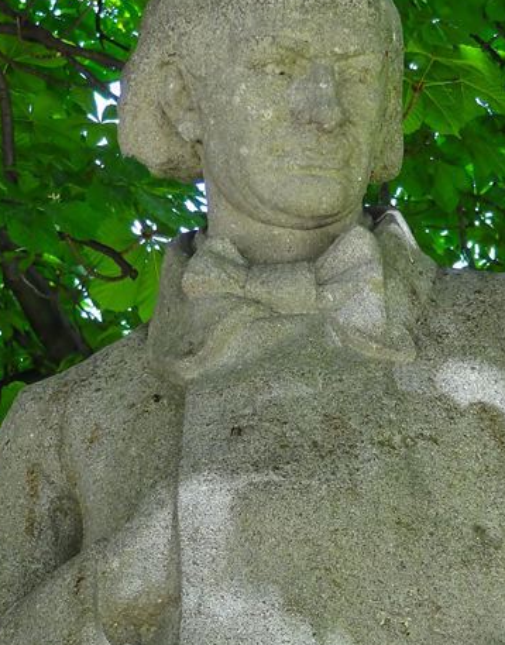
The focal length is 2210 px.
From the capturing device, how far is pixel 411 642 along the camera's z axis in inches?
136

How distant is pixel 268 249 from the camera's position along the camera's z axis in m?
4.04

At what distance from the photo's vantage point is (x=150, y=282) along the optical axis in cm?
640

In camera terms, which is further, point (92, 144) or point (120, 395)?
point (92, 144)

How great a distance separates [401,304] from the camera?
12.7 feet

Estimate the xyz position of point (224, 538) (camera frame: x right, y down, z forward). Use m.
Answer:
(-0.04, 0.35, 3.56)

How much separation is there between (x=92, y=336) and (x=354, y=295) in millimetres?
3903

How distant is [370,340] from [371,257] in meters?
0.16

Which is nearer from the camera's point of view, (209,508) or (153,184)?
(209,508)

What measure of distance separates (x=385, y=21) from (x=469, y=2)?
3026mm

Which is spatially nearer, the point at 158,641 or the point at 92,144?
the point at 158,641

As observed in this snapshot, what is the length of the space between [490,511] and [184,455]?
523 mm

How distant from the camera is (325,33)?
3918 mm

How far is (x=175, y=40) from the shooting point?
13.5 ft

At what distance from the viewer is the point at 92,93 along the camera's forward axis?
7046mm

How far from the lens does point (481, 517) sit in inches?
142

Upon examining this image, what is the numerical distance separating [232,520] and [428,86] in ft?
9.79

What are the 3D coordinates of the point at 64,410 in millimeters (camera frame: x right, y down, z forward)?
(-345, 161, 4067)

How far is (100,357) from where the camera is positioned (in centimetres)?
413

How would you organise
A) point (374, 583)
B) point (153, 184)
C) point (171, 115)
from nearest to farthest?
1. point (374, 583)
2. point (171, 115)
3. point (153, 184)

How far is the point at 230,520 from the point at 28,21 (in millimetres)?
3446

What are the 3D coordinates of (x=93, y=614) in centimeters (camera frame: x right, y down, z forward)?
(-26, 48, 366)

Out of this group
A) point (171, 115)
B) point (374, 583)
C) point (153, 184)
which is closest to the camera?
point (374, 583)
